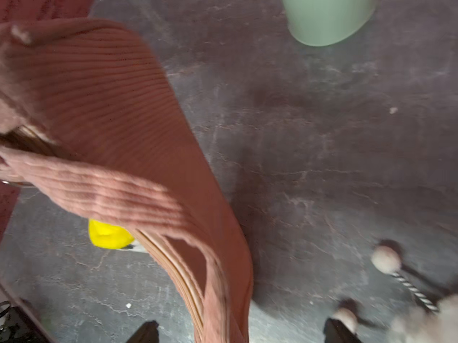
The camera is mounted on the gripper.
Q: I'm trying to aim at the green pencil cup seen at [327, 12] — tell me the sideways and up/down shift. Give it in millimetres. A rough figure will do.
A: 91 mm right; 136 mm up
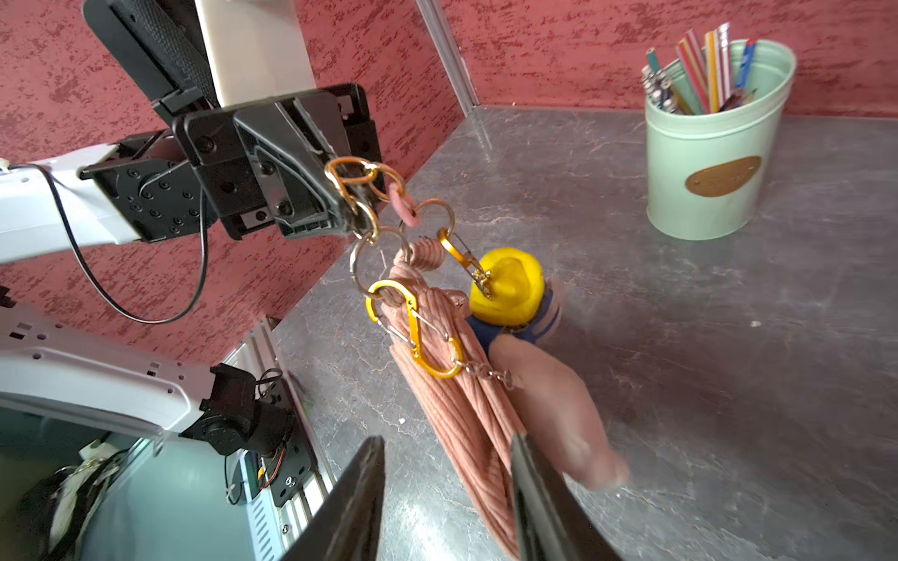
Q: I'm trying to aim at the green pencil cup seen at [709, 153] — tell me the sideways and up/down shift. Give it in millimetres. A rough figure will do.
A: 243 mm right; 52 mm up
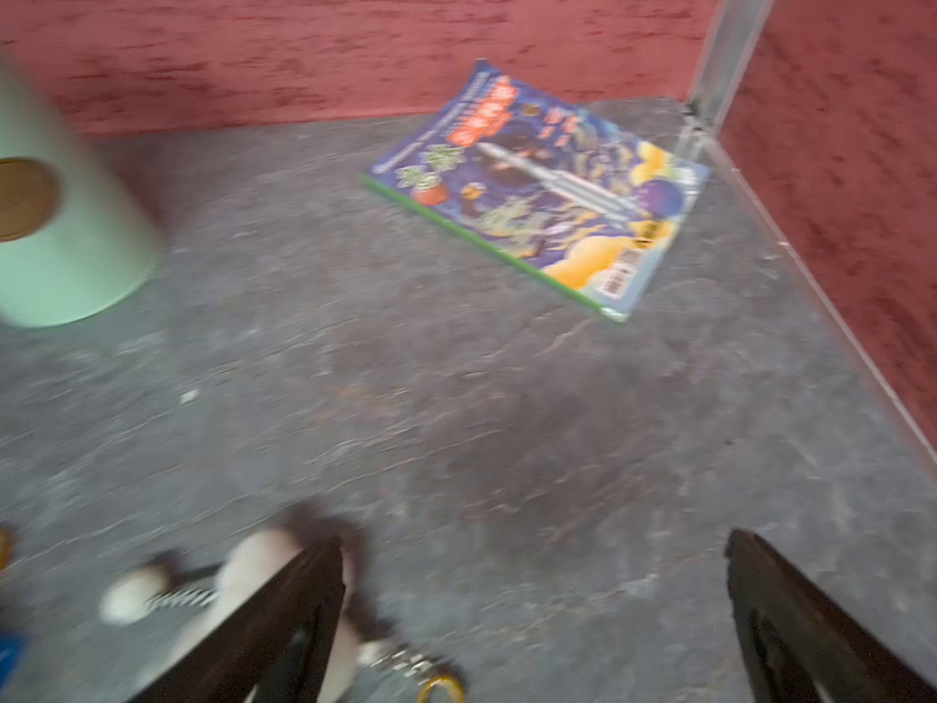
Q: I'm trying to aim at the mint-green pencil cup seen at [47, 238] — tell me the sideways and up/down shift. Give it in millimetres. A rough figure will do.
A: 291 mm left; 16 mm up
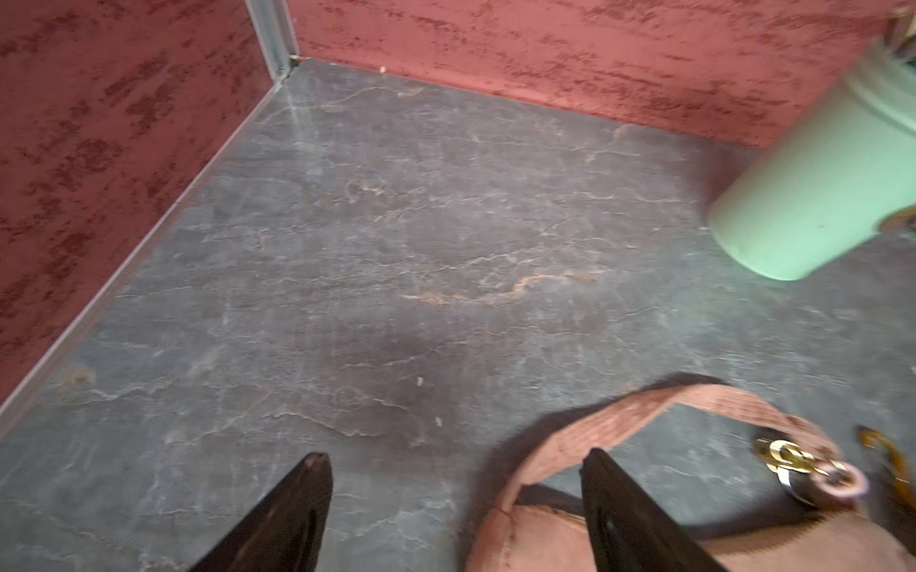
Q: I'm trying to aim at the bag seen at [529, 539] — tell me the sideways and up/down shift. Give it in millimetres. A rough figure will do.
A: 41 mm right; 108 mm down
